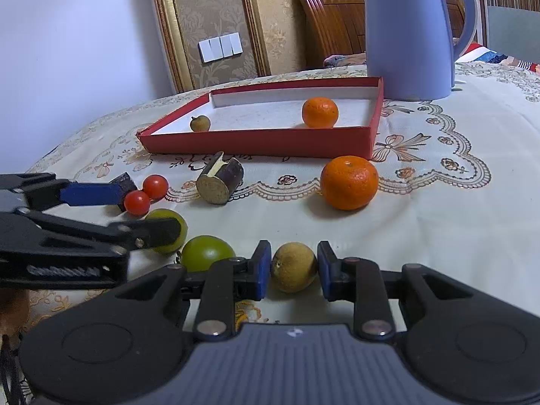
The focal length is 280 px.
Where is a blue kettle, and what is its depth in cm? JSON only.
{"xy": [412, 30], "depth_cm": 35.4}
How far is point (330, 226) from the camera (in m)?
0.200
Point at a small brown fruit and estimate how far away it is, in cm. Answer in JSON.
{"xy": [200, 123], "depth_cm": 39.8}
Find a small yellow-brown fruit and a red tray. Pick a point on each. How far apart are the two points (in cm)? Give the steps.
Small yellow-brown fruit: at (293, 266), depth ≈ 12.6 cm
Red tray: at (264, 143), depth ≈ 29.5 cm
Offset in the image plane ≈ 8.4 cm
Depth offset = 29.5 − 12.6 = 16.9 cm
Distance = √(offset in the image plane² + depth offset²) = √(8.4² + 16.9²) = 18.9 cm
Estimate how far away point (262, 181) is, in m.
0.268
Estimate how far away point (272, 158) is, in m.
0.303
